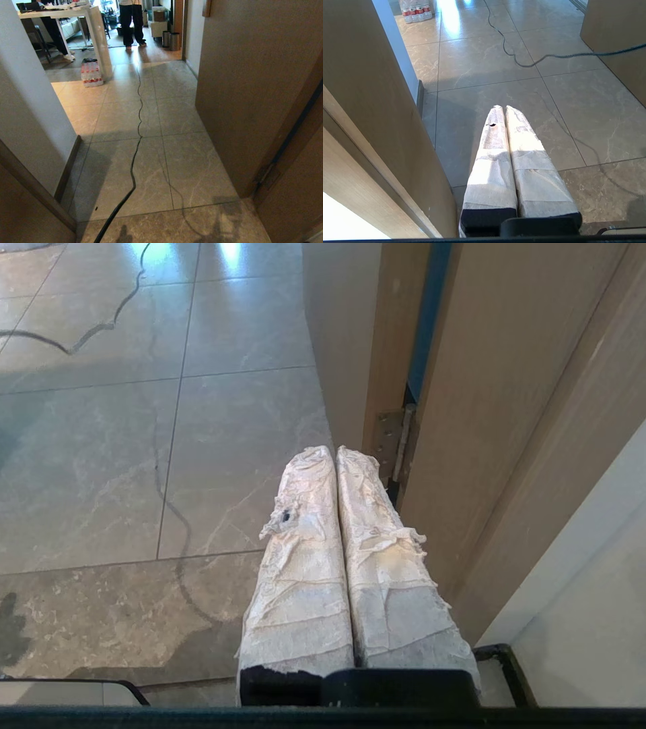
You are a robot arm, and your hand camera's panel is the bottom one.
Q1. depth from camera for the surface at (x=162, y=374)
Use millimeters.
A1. 1253mm.

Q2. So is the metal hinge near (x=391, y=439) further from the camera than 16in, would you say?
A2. Yes.

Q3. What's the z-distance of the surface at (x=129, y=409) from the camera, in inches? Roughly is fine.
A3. 45in.

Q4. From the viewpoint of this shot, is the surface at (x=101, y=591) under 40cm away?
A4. No.

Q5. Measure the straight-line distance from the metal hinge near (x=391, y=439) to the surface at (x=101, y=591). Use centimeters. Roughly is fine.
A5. 61cm.

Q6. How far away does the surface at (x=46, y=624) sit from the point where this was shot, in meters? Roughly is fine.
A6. 0.76m.

